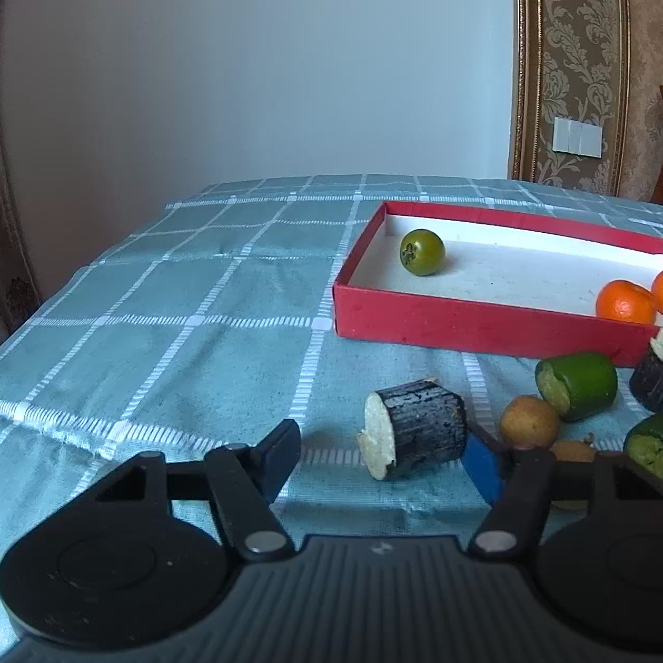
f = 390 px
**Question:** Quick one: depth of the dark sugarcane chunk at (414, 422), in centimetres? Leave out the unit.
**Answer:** 13.7

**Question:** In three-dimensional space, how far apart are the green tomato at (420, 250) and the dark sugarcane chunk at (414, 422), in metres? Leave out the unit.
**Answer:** 0.170

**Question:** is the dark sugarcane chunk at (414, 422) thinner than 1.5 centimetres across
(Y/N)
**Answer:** N

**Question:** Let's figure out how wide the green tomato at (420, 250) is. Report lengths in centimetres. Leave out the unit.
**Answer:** 3.4

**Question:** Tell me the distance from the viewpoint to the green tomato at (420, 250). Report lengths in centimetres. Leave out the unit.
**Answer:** 28.0

